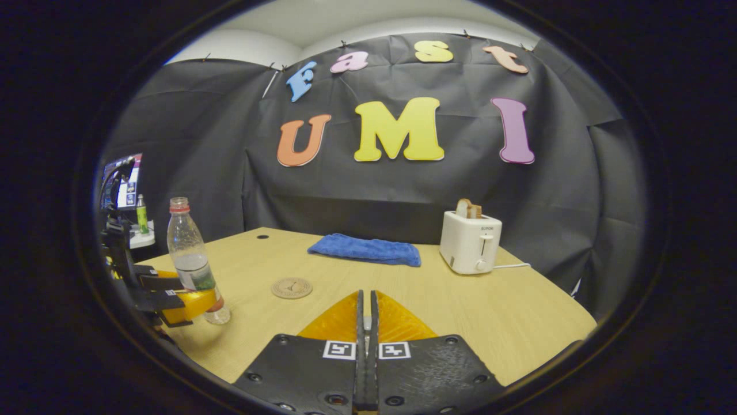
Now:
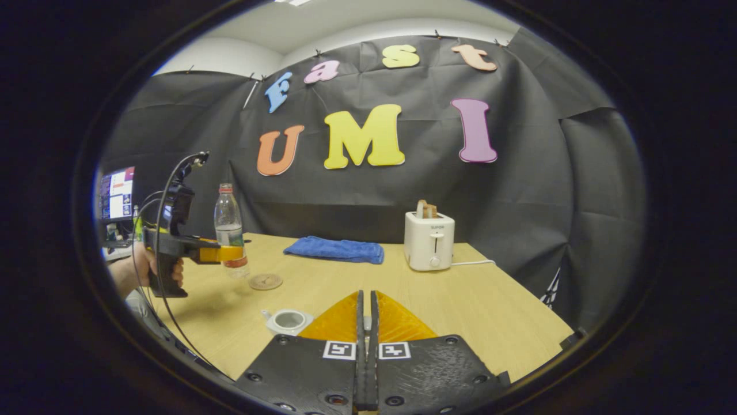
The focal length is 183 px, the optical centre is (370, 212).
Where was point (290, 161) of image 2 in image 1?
[315, 151]
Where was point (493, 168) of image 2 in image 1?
[528, 170]
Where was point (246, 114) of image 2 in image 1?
[266, 103]
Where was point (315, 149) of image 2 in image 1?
[344, 140]
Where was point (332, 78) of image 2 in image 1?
[362, 68]
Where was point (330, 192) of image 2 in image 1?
[361, 187]
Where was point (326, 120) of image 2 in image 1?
[357, 109]
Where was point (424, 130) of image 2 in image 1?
[463, 126]
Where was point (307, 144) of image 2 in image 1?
[334, 135]
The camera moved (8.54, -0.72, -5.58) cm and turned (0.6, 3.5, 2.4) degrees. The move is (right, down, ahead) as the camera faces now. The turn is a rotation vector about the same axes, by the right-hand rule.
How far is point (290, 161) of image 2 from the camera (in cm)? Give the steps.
Same point in image 1: (315, 151)
Lens distortion: too large to triangulate
Depth ≈ 80.6 cm
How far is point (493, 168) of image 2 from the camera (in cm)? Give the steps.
Same point in image 1: (528, 170)
Lens distortion: too large to triangulate
Depth ≈ 54.0 cm
